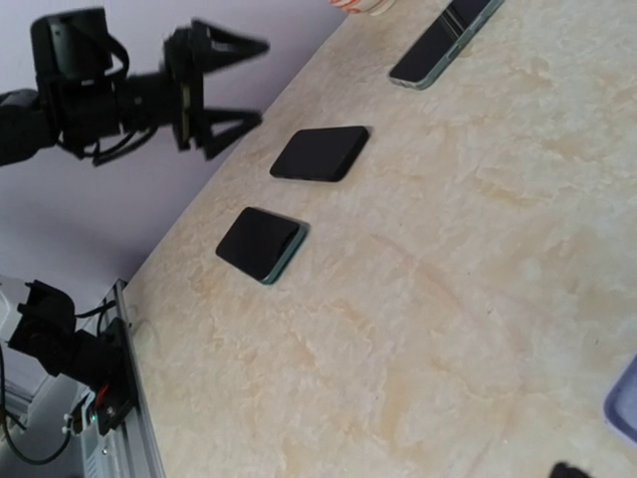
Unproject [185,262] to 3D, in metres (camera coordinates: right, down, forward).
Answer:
(-0.172, 0.031, 0.671)

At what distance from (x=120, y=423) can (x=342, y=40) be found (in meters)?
0.608

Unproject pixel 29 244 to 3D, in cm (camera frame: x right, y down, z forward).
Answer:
(-44.5, 0.8, 73.3)

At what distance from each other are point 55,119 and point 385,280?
1.096ft

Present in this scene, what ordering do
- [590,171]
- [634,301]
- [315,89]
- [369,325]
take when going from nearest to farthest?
[634,301]
[590,171]
[369,325]
[315,89]

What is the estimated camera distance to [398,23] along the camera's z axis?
637mm

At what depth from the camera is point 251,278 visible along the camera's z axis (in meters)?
0.532

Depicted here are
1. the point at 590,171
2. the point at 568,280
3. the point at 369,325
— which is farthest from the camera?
the point at 369,325

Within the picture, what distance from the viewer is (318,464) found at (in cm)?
33.5

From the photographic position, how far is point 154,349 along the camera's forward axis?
59.7 cm

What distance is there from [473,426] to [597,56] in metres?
0.301

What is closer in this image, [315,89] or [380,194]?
[380,194]

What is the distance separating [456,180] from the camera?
1.312 ft

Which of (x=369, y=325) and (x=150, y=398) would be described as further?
(x=150, y=398)

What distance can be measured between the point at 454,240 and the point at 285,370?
0.174 m

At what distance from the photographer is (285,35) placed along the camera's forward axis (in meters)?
0.784

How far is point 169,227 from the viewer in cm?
82.3

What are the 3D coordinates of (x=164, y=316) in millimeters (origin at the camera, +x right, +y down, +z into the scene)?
(-189, 98, 627)

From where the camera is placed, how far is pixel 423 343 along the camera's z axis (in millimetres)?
335

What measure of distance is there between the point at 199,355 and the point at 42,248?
39.6cm

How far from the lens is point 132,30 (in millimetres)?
686

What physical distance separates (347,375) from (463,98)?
0.273 meters

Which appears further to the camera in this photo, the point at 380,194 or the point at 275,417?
the point at 380,194
